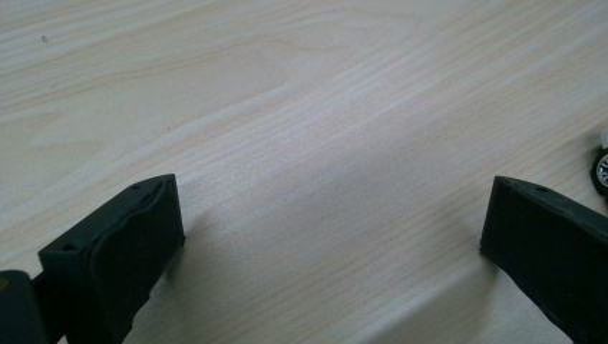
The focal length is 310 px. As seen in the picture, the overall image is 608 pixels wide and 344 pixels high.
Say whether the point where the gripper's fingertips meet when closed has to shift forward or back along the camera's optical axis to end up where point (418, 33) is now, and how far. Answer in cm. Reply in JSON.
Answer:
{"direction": "forward", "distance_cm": 2.5}

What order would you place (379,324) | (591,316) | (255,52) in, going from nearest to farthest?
1. (591,316)
2. (379,324)
3. (255,52)

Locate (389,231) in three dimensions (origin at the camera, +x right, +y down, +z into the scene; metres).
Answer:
(0.028, 0.019, 0.102)

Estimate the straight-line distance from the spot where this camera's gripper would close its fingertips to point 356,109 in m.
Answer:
0.035

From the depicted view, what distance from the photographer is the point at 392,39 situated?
137 mm

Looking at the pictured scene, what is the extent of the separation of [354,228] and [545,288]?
5.1 centimetres

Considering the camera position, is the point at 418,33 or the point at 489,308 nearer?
the point at 489,308

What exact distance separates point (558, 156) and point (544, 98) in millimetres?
26

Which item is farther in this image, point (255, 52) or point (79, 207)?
point (255, 52)

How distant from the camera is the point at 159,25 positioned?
14.2cm

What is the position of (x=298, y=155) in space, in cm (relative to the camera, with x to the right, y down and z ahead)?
(-0.2, -0.6, 11.3)

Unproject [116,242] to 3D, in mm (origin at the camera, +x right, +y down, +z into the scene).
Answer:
(-37, 14, 61)

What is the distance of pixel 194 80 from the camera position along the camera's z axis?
0.127m

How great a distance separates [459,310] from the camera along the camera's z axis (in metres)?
0.093

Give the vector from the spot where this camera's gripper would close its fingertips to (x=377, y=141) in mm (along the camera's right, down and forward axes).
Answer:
(18, -19, 2)

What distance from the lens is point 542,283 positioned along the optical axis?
70 mm

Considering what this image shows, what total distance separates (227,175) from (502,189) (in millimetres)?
84

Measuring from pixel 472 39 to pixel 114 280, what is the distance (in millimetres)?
157

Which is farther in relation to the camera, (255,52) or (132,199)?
(255,52)

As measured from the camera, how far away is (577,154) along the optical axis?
0.113m

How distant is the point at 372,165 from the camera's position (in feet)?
0.367

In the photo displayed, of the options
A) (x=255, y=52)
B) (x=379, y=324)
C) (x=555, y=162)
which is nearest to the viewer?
(x=379, y=324)

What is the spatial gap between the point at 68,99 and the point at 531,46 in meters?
0.196

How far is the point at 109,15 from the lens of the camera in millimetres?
144

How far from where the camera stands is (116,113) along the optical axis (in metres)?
0.121

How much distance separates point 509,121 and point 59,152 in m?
0.170

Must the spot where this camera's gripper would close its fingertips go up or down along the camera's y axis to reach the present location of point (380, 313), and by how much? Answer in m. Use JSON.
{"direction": "down", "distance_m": 0.035}
